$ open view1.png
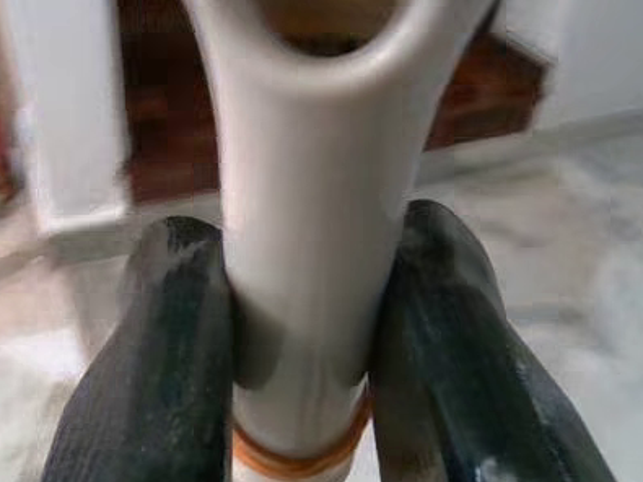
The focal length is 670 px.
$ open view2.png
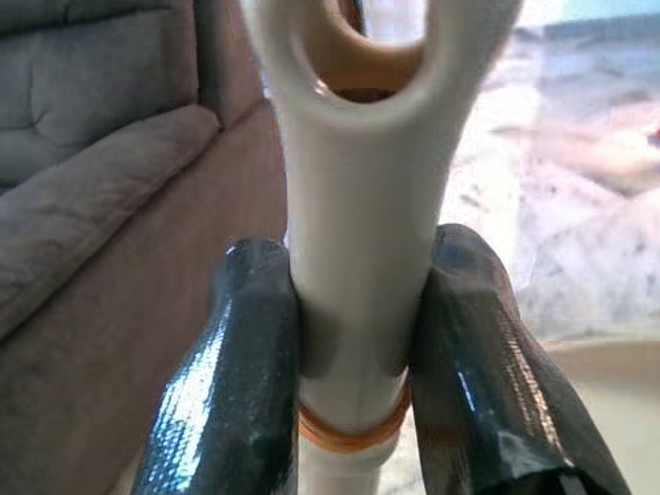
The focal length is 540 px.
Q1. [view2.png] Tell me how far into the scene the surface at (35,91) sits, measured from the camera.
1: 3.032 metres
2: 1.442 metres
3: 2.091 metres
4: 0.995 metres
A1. 4

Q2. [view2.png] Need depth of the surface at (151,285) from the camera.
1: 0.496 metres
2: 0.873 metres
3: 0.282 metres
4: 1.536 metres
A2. 2

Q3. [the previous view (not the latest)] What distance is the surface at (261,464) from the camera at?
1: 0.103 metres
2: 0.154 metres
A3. 1

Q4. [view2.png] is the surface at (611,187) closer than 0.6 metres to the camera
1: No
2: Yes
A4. 1

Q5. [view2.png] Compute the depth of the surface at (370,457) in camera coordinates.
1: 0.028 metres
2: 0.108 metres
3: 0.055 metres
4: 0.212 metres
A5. 2

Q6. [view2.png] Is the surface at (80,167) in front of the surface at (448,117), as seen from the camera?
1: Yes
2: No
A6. 2

